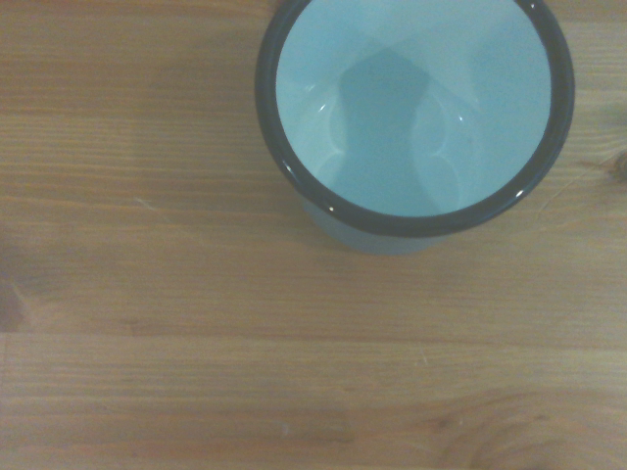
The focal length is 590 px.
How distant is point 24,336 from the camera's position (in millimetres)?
242

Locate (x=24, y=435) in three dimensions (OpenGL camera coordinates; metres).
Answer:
(-0.113, -0.077, -0.236)

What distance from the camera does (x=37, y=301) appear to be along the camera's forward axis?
24.4 centimetres

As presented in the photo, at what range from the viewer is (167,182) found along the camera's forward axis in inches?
9.84

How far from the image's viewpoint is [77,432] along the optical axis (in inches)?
9.28

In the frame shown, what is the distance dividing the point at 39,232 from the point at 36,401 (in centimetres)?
6.9

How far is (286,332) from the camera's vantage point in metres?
0.239

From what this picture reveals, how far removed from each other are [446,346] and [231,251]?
0.095 m

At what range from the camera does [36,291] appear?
9.64 inches

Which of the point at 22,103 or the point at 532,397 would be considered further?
the point at 22,103

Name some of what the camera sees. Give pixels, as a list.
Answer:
- mug (411, 108)

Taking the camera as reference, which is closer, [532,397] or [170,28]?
[532,397]

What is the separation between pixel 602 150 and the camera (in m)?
0.245

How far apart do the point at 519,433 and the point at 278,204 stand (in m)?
0.131

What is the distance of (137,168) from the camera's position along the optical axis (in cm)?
25.1

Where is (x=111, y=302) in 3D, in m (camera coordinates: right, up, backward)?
(-0.081, -0.025, -0.243)

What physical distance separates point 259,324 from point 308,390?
32mm
